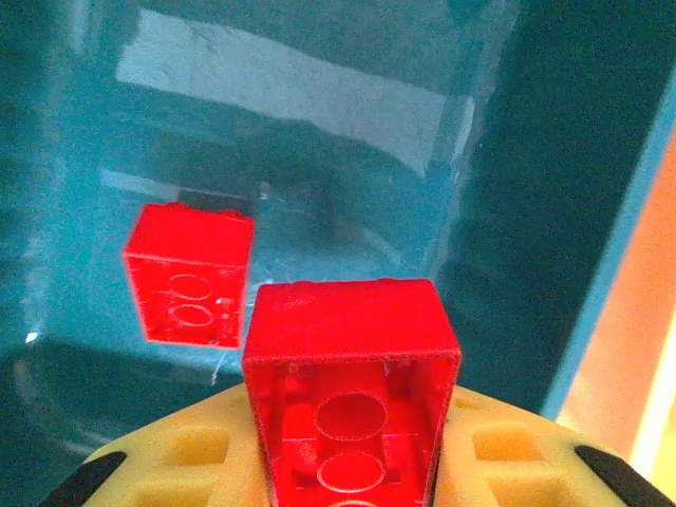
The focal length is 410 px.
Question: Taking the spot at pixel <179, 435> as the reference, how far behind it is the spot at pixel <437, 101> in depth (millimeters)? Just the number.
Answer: 73

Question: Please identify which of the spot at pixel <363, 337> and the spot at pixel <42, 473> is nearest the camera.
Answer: spot at pixel <363, 337>

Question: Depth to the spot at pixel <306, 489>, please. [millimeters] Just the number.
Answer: 73

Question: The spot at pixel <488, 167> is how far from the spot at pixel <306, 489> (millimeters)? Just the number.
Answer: 114

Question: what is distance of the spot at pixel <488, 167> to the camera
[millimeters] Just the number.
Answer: 141

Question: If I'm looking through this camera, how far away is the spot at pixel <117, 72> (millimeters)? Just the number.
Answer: 125

